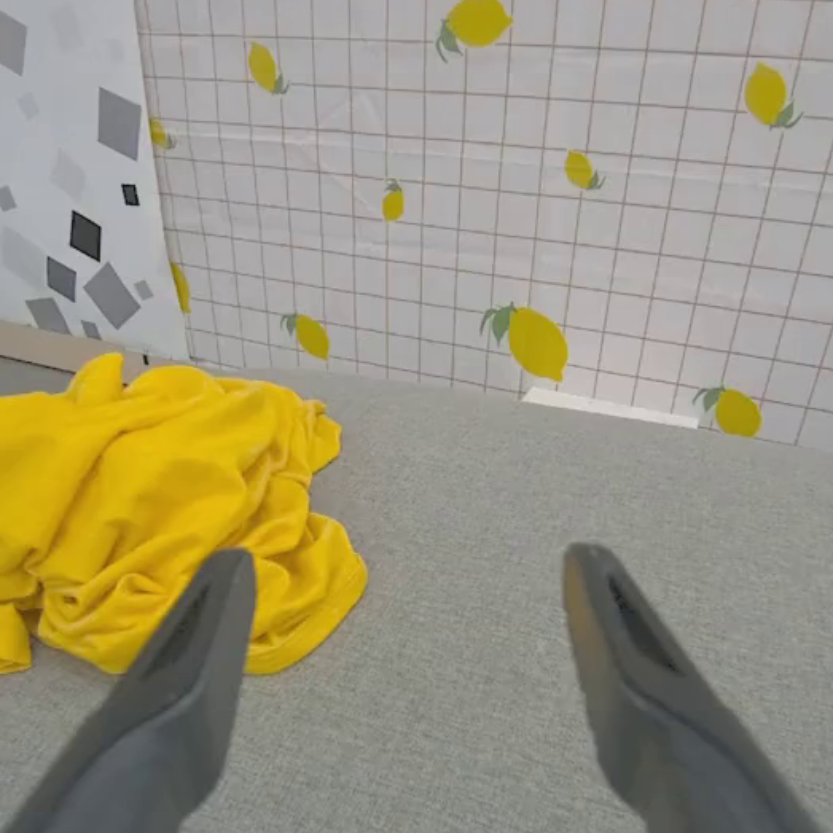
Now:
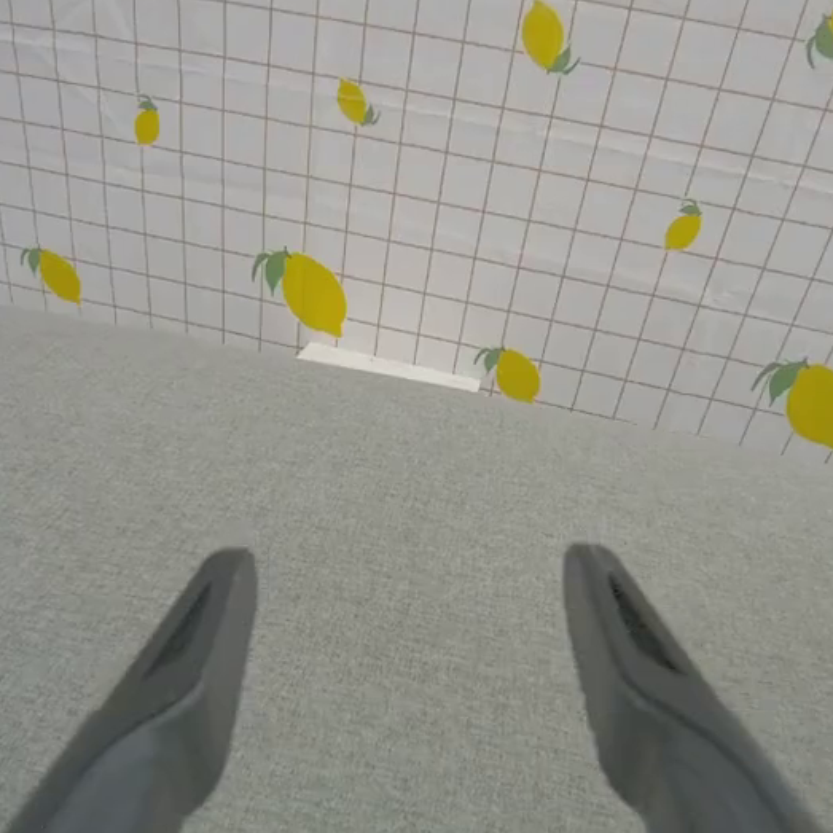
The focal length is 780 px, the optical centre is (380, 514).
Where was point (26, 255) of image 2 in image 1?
[285, 320]
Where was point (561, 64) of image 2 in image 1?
[784, 119]
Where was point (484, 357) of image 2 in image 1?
[704, 397]
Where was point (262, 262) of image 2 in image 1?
[489, 316]
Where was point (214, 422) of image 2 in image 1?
[506, 462]
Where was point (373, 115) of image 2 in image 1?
[598, 180]
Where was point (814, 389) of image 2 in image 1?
out of view
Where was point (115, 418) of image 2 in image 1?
[429, 459]
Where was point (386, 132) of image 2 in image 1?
[610, 195]
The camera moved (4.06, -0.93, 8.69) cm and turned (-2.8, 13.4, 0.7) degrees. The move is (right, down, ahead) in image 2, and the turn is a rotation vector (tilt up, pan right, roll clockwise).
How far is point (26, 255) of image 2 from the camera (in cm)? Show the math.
Match in image 1: (285, 320)
Lens distortion: small
With the camera's turn undone = (285, 320) rotated by (2.8, -13.4, -0.7) degrees = (85, 268)
Disparity in x = 85 - 26 = 59 px
Pixels from centre = 85 - 380 = -295 px
Depth = (focal length * move right - pixels from centre * move ahead) / disparity = (780 * 4.06 - (-295) * 8.69) / 59 = (3166.8 - (-2563.55)) / 59 = 5730.35 / 59 = 97.1 cm
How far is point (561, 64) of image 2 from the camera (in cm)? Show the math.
Match in image 1: (784, 119)
Lens distortion: small
With the camera's turn undone = (784, 119) rotated by (2.8, -13.4, -0.7) degrees = (577, 103)
Disparity in y = 103 - 64 = 39 px
Pixels from centre = 103 - 514 = -411 px
Depth = (focal length * move down - pixels from centre * move ahead) / disparity = (780 * (-0.93) - (-411) * 8.69) / 39 = (-725.4 - (-3571.59)) / 39 = 2846.19 / 39 = 73.0 cm
